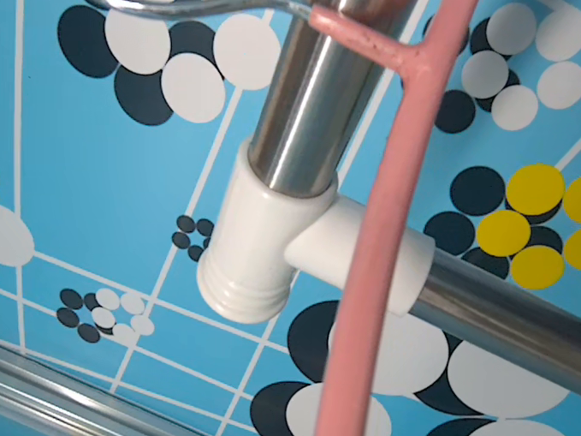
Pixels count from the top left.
closest to lens, pixel x=215, y=83 or pixel x=211, y=404: pixel x=215, y=83
pixel x=48, y=283 z distance from camera (cm): 47.1
pixel x=133, y=277 camera range (cm): 44.8
pixel x=386, y=181 depth (cm): 9.6
pixel x=530, y=97-pixel x=337, y=61 closer to camera: pixel x=337, y=61
pixel x=133, y=277 → pixel x=48, y=283 length (cm): 8.0
